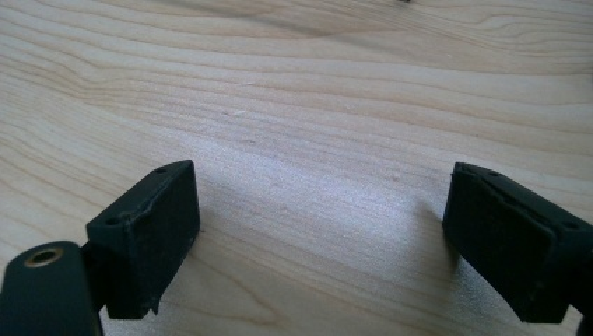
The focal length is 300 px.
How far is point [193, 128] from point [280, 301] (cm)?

7.1 centimetres.

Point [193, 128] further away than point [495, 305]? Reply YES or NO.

YES.

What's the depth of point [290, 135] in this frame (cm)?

11.7 centimetres.

